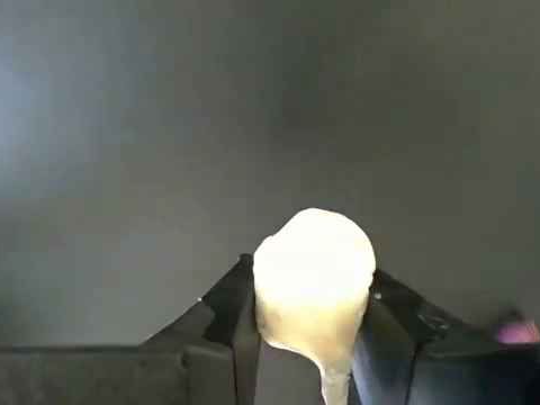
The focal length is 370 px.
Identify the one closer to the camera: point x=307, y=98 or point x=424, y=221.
point x=307, y=98
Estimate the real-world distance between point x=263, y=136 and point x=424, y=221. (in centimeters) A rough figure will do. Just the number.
8
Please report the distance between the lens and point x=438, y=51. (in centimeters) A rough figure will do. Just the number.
12
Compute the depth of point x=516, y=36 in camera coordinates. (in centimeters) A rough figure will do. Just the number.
12
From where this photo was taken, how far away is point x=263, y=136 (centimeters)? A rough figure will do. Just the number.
14
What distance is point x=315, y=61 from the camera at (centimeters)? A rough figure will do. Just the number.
12
